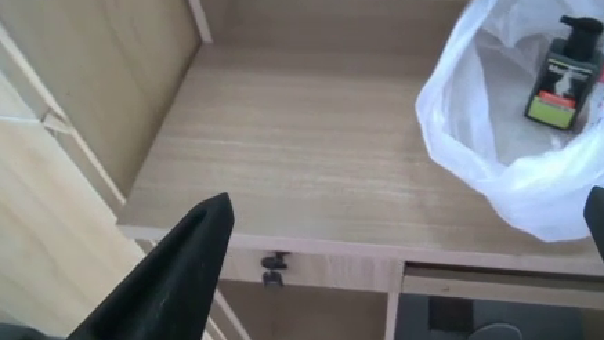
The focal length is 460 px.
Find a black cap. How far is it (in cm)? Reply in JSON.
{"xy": [588, 28], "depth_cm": 47.9}
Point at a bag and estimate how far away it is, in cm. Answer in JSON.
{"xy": [532, 166], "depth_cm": 41.8}
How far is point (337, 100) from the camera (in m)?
0.606
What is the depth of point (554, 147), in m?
0.552
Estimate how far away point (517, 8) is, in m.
0.587
